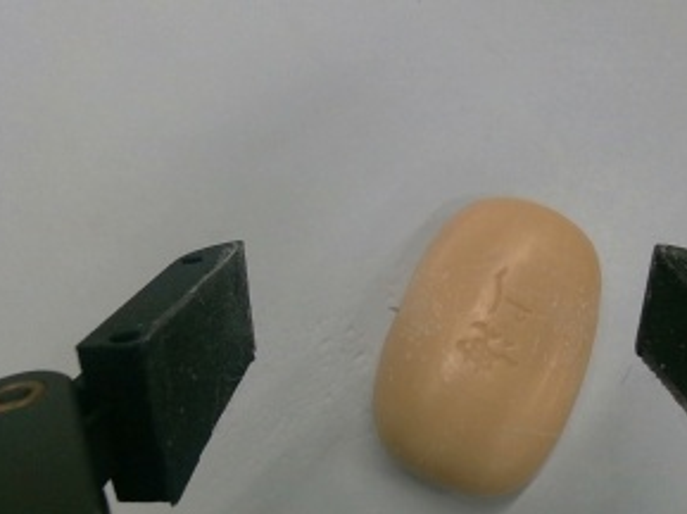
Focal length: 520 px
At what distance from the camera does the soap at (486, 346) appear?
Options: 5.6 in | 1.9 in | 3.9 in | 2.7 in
5.6 in
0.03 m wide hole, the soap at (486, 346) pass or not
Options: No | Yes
No
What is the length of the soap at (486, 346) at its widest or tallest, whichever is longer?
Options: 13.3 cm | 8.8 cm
8.8 cm
